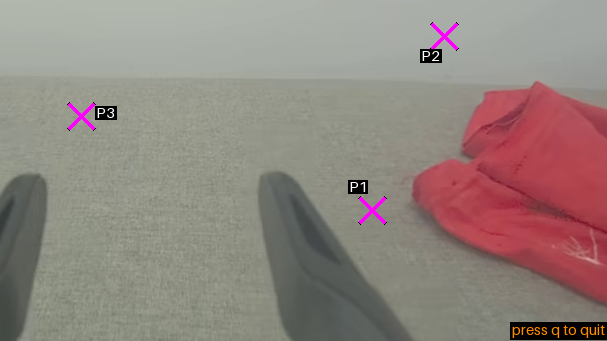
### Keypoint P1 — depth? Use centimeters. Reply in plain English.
Approximately 30.7 centimeters.

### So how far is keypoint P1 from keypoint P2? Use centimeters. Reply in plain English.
Looks like 39.3 centimeters.

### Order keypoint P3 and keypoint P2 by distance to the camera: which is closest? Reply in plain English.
Keypoint P3, it seems.

